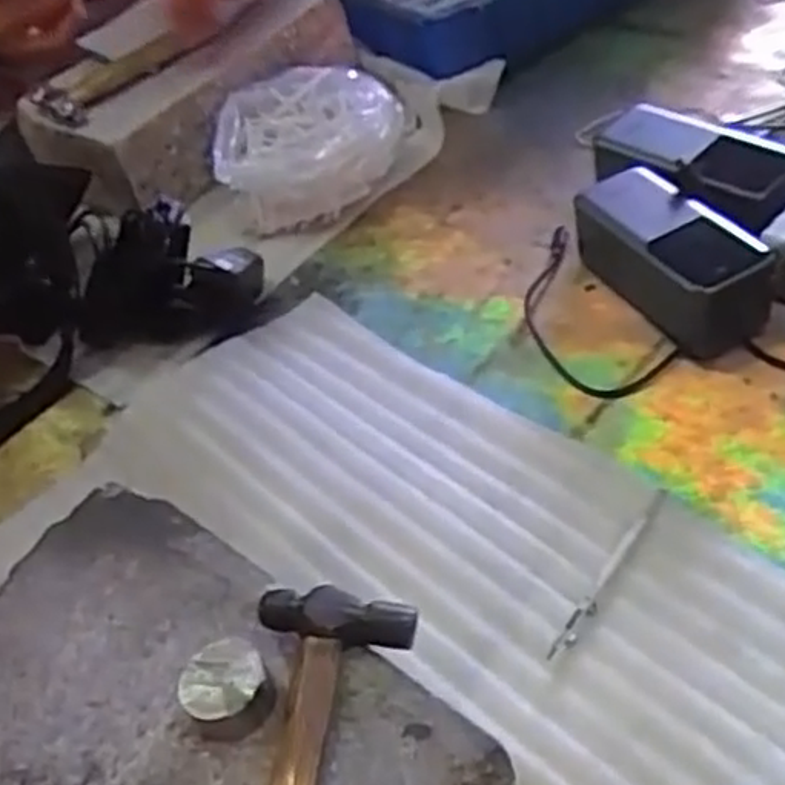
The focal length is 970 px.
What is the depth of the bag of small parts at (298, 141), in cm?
73.2
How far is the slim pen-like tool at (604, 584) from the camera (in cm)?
46.7
